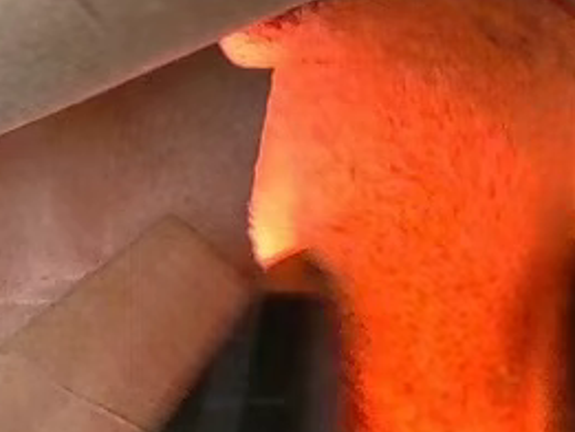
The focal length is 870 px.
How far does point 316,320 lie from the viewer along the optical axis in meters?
0.08

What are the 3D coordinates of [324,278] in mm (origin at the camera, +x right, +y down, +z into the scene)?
(4, 6, 92)

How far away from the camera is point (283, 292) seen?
0.09m

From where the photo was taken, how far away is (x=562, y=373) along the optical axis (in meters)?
0.09

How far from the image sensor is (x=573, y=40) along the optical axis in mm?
102

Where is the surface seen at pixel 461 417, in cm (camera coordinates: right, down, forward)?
(1.7, 2.0, 8.6)

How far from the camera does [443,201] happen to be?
9.0cm

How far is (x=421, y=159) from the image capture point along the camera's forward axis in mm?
91

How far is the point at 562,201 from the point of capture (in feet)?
0.31

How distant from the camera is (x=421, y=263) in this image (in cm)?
8.9

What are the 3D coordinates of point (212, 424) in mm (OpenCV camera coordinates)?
(-6, 17, 73)

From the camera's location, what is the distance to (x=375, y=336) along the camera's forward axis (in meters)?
0.09
